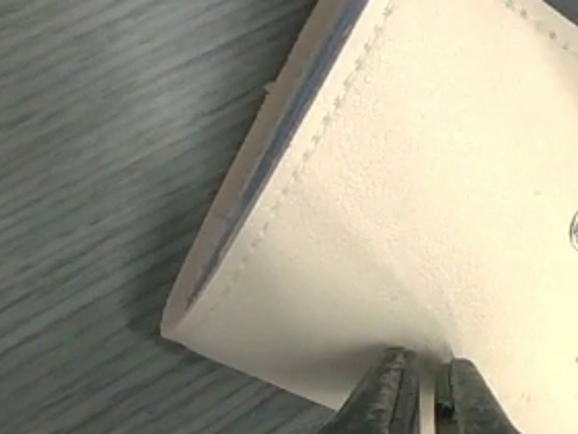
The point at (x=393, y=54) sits 5.2 inches from the camera.
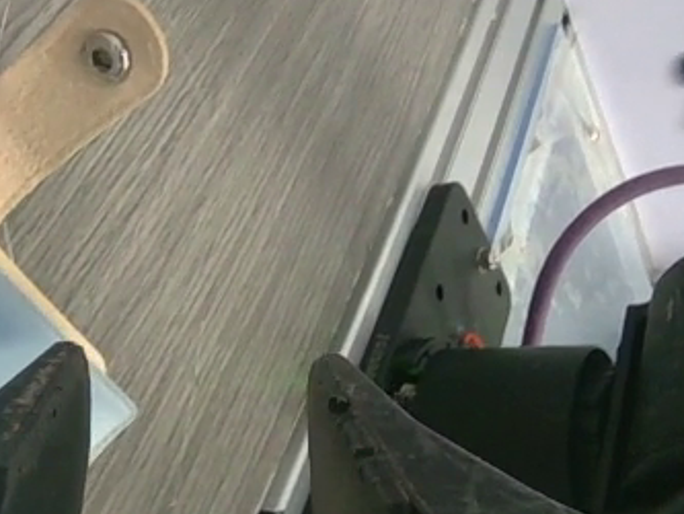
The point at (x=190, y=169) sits 8.9 inches from the camera.
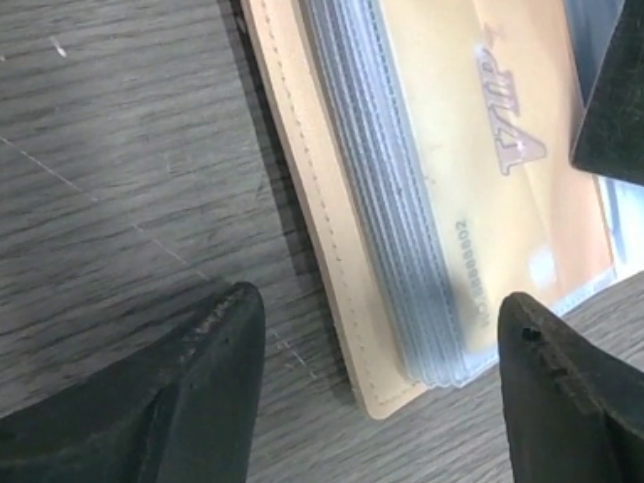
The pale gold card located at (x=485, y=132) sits 6.1 inches from the camera.
